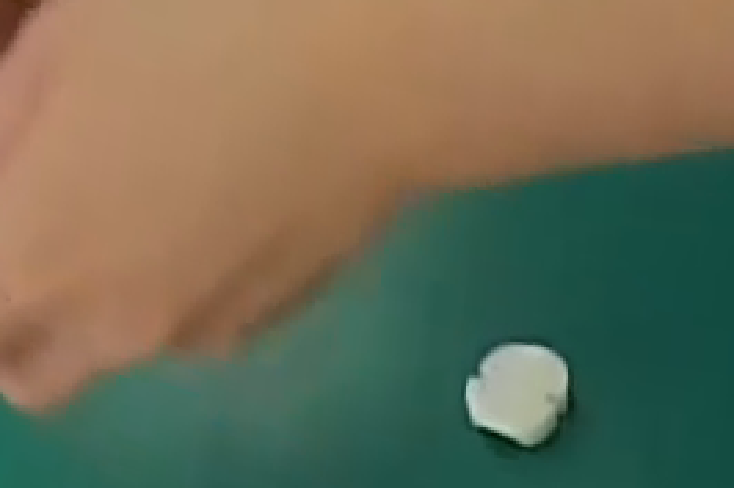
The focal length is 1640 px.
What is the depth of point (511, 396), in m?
0.435
